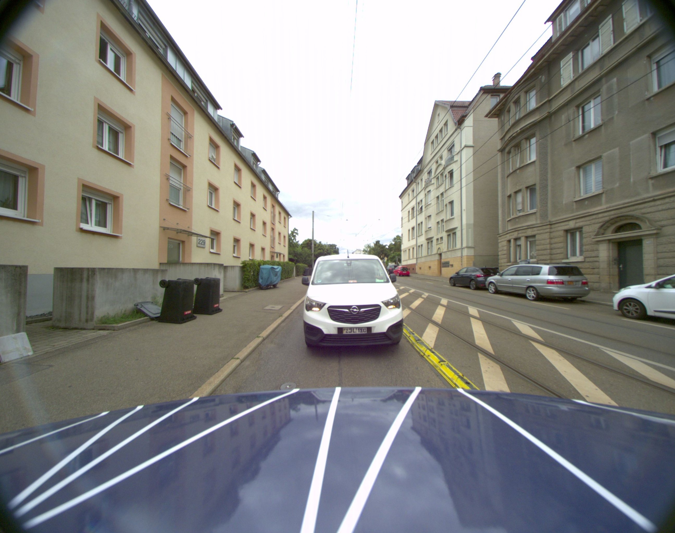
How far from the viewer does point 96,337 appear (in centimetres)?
473

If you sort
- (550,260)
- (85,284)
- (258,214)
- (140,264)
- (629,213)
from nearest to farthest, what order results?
(85,284)
(140,264)
(629,213)
(550,260)
(258,214)

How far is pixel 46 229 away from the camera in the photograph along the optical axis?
19.5 feet

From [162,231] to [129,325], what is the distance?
5805mm

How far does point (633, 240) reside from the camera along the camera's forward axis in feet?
32.9

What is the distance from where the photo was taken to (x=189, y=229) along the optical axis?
38.1 ft

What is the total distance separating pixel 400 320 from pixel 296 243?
132 ft

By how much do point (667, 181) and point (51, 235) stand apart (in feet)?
66.4

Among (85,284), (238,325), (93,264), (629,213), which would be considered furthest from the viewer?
(629,213)

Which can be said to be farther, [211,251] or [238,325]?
[211,251]

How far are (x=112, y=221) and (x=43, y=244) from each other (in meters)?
2.12

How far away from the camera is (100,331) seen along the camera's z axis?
486 cm

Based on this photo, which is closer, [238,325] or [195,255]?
[238,325]

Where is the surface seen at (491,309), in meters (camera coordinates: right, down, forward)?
(5.64, 1.49, 8.73)

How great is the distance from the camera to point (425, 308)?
8.78m

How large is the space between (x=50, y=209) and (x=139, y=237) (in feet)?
8.90

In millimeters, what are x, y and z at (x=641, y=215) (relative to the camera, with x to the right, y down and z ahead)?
(12467, -2186, 9758)

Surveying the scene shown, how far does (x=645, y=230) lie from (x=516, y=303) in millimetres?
5818

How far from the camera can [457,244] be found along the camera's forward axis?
2407 cm

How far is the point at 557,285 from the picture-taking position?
921 centimetres

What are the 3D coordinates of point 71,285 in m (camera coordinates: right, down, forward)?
(-5.37, 0.33, 4.76)

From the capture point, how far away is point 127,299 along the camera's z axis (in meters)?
5.59

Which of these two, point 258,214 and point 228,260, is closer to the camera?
point 228,260
